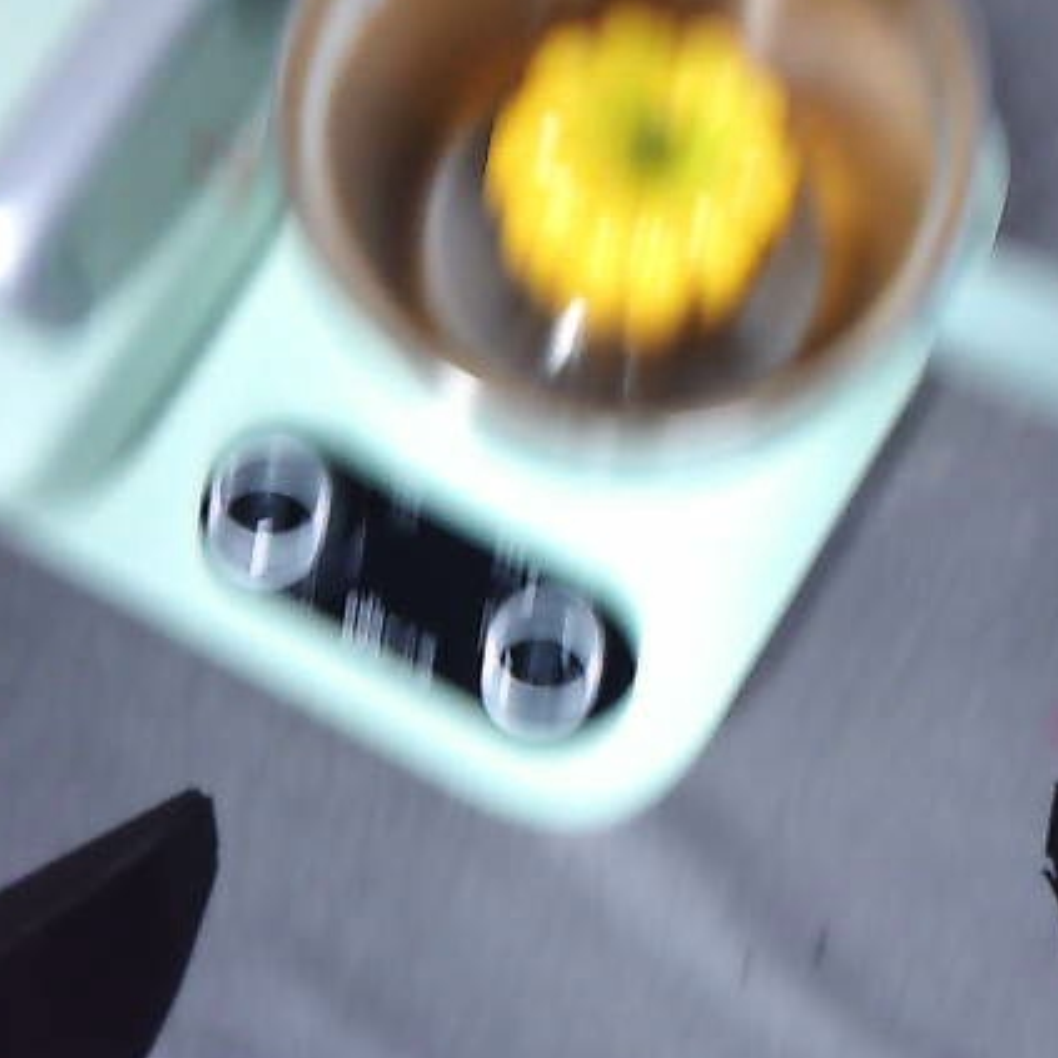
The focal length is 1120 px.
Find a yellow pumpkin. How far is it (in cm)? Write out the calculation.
Position in the image: (641, 173)
Edges: (549, 316), (734, 27)
Size in pixels = sqrt((734 - 549)**2 + (316 - 27)**2) = 343 px
Actual size ~ 8.7 cm
Distance = focal length * actual size / size in pixels = 1120 * 8.7 / 343 = 28.4 cm
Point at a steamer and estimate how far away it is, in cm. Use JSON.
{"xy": [951, 261], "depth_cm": 24.6}
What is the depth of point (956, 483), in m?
0.386
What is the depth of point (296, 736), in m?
0.375
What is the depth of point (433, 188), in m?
0.286
